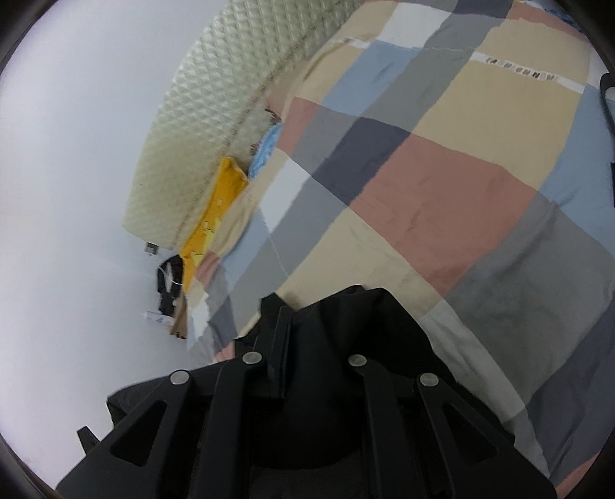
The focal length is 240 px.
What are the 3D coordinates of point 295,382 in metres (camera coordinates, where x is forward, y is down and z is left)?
(0.078, 0.048, 0.004)

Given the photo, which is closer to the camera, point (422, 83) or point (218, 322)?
point (422, 83)

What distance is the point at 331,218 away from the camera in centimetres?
43.9

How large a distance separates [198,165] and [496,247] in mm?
1077

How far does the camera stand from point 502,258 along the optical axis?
0.610ft

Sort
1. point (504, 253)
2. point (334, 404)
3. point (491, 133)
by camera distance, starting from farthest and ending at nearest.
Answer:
point (491, 133)
point (504, 253)
point (334, 404)

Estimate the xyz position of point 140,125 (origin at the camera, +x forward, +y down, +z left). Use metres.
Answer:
(0.768, -0.582, 0.759)

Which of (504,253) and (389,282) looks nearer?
(504,253)

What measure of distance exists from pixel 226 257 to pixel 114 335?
42.82 inches

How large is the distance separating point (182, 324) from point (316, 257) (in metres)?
1.24

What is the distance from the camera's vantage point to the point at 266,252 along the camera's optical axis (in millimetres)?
601

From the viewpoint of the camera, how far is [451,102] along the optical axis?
278 mm

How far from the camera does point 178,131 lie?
80.5cm

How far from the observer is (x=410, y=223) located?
0.30 metres

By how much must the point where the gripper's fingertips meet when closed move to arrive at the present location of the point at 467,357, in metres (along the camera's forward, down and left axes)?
(0.053, 0.071, -0.164)

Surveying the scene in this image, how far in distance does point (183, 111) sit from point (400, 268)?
3.221ft

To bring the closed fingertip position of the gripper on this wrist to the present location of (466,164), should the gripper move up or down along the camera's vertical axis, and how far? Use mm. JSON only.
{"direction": "up", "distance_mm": 155}

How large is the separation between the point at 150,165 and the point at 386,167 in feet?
3.37

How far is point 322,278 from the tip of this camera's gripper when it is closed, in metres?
0.28

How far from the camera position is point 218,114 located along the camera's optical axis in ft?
2.62

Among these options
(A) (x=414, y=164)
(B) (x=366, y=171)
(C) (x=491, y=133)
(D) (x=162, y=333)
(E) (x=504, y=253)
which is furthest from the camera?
(D) (x=162, y=333)

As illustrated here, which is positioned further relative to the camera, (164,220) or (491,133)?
(164,220)

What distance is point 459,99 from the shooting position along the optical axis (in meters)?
0.27

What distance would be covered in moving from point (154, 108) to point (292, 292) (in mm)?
997

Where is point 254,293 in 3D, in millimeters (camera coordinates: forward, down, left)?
(593, 106, 131)

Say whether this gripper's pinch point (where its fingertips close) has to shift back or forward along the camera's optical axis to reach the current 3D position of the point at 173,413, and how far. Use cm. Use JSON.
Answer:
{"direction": "back", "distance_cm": 8.1}

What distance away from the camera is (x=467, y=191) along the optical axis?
24.1 centimetres
